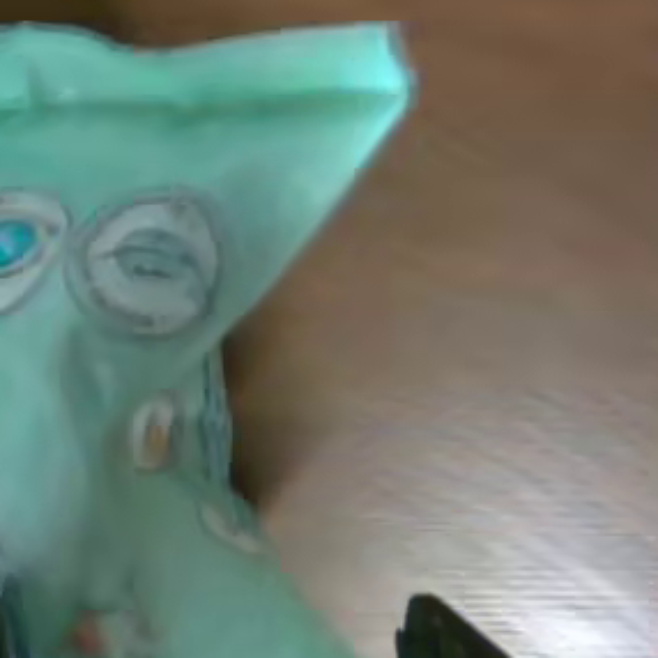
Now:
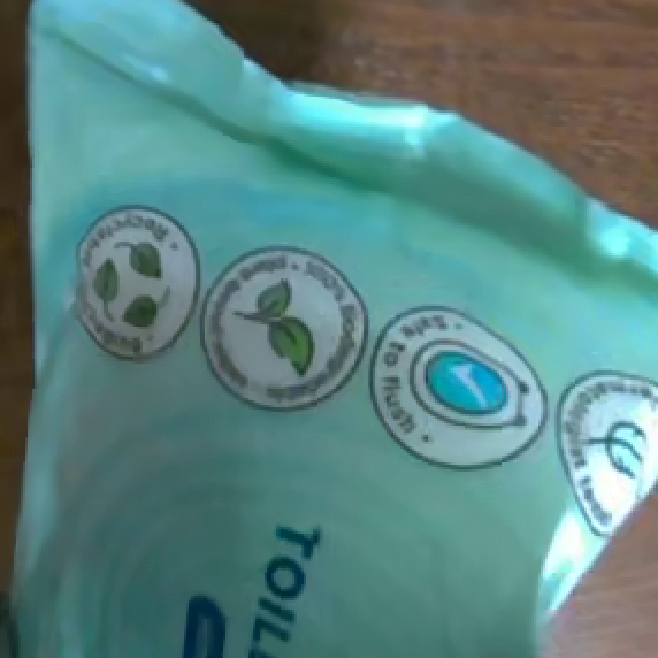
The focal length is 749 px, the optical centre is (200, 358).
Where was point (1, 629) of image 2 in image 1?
on the gripper
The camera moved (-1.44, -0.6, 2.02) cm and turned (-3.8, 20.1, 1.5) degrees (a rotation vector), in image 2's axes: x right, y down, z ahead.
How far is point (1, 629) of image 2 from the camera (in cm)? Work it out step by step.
Same point in image 1: it moves with the camera, so can't triangulate
Estimated depth ≈ 8.5 cm
